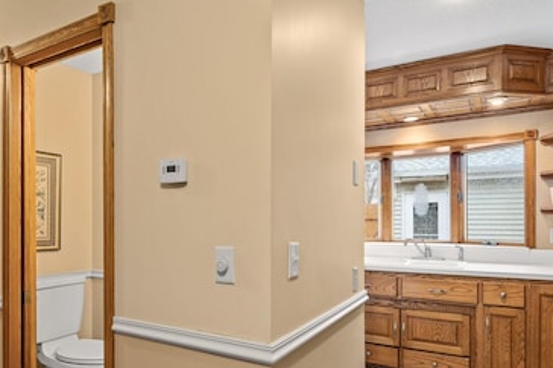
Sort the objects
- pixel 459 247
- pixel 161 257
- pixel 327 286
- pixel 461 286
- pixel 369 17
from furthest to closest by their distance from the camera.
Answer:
pixel 459 247
pixel 461 286
pixel 369 17
pixel 327 286
pixel 161 257

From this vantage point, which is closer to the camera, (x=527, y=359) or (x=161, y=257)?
(x=161, y=257)

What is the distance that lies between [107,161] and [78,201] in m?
1.64

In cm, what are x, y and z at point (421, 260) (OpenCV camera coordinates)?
(119, 66, 374)

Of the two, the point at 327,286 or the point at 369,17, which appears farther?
the point at 369,17

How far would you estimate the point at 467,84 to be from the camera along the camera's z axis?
10.7 feet

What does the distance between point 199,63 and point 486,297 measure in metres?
2.60

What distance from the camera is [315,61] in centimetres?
176

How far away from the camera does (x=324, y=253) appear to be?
1.79 meters

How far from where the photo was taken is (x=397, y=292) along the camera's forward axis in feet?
10.9

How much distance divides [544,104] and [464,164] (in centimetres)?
68

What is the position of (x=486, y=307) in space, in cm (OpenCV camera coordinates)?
(142, 86, 308)

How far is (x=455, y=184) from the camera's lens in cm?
385

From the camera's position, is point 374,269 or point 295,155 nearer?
point 295,155

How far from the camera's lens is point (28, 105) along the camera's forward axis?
6.87 ft

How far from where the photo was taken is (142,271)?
5.10 feet

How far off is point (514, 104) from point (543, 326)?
1.62m

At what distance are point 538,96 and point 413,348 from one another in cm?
196

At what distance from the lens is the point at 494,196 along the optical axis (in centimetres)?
373

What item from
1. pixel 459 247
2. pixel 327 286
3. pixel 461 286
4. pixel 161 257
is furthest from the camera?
pixel 459 247

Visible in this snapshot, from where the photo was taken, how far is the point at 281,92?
4.73 ft

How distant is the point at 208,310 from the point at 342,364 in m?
0.87

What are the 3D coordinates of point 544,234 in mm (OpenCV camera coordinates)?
(1997, 405, 3503)
